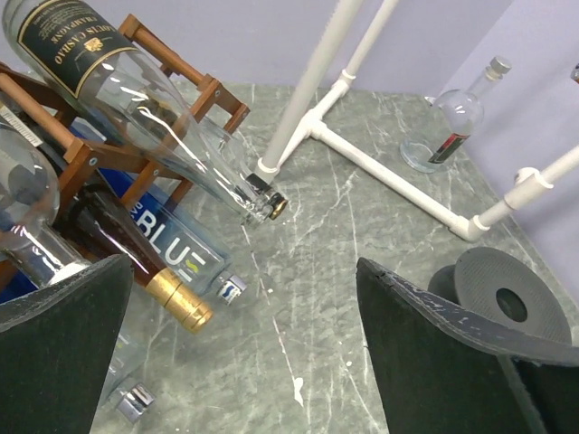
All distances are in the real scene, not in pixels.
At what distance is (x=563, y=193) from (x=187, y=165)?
2.610ft

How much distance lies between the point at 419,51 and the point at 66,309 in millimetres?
967

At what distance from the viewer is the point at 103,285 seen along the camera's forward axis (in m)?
0.12

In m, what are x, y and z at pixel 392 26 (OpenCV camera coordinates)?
(0.209, -0.390, 0.816)

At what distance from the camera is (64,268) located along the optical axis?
0.23 metres

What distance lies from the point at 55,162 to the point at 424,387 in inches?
13.16

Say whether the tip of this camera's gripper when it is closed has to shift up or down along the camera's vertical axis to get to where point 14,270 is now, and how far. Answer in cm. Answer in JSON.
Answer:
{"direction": "down", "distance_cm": 2.6}

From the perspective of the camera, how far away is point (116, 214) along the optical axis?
0.35 meters

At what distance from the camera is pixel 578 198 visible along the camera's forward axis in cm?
80.0

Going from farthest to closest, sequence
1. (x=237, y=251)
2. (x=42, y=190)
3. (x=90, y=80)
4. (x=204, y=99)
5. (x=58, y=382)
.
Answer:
1. (x=237, y=251)
2. (x=204, y=99)
3. (x=90, y=80)
4. (x=42, y=190)
5. (x=58, y=382)

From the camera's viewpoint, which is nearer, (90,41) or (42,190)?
(42,190)

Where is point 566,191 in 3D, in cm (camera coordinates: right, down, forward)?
(55.1, -5.1, 81.7)

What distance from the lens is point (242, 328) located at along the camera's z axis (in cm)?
50.0

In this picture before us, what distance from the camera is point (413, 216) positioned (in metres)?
0.75

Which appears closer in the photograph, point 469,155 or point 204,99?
point 204,99

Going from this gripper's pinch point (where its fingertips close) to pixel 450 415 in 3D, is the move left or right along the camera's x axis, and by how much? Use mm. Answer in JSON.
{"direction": "right", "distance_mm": 50}

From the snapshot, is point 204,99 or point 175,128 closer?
point 175,128

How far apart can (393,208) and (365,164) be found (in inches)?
3.84

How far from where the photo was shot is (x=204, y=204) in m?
0.59

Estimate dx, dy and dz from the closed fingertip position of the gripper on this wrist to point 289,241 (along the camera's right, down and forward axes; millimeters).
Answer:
(18, 20, 458)

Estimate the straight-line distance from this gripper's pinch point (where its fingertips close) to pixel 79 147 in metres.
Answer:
0.21

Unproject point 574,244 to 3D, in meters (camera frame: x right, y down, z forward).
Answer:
(0.563, 0.055, 0.812)

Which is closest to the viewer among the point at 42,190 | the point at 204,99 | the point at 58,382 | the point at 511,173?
the point at 58,382

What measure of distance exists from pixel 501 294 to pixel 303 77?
446 mm

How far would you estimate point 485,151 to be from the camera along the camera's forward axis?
95.9 centimetres

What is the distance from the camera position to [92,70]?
0.32 m

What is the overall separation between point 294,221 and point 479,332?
1.809 ft
